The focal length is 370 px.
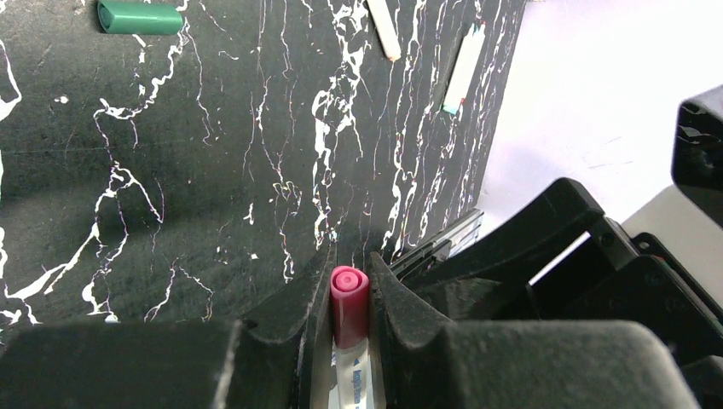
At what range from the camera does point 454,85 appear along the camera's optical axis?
463 millimetres

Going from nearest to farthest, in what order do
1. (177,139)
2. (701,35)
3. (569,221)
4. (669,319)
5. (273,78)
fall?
1. (669,319)
2. (569,221)
3. (177,139)
4. (273,78)
5. (701,35)

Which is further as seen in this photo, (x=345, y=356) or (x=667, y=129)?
(x=667, y=129)

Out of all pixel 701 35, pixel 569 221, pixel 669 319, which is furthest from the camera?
pixel 701 35

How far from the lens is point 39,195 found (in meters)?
0.151

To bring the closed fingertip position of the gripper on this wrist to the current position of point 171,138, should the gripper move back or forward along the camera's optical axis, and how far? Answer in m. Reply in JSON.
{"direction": "forward", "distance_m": 0.042}

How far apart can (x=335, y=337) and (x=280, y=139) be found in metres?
0.171

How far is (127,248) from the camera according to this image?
0.189m

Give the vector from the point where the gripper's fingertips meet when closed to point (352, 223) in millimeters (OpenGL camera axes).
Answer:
(0, 3, -222)

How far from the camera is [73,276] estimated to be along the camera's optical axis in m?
0.172

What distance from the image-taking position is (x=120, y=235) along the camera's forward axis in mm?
184

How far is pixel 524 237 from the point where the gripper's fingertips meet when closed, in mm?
73

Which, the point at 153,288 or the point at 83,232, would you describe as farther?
the point at 153,288

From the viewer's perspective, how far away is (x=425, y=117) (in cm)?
43.5

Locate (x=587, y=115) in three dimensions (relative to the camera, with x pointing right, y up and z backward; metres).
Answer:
(0.424, 0.169, -0.665)

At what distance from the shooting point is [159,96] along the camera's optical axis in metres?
0.179

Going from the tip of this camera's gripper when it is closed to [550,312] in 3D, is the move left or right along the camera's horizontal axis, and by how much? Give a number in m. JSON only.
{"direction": "right", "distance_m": 0.089}

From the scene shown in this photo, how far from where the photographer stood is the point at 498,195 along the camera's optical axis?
31.01 inches

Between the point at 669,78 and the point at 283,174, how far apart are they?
0.679 m

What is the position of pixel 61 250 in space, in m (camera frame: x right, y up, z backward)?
(-0.132, -0.019, -0.164)

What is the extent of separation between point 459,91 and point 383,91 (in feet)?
0.573

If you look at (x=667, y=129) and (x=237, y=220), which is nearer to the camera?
(x=237, y=220)

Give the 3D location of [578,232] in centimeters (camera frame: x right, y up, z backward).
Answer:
(8.9, -1.0, -14.6)

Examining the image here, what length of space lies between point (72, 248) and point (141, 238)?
31 millimetres

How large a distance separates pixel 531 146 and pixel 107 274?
0.740m

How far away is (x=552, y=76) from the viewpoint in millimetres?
683

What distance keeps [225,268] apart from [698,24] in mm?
764
